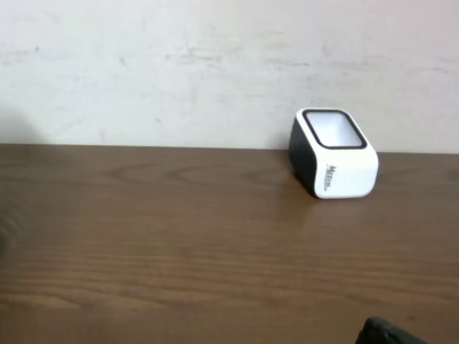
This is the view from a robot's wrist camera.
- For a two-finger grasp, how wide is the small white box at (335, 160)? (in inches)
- 4.5 in
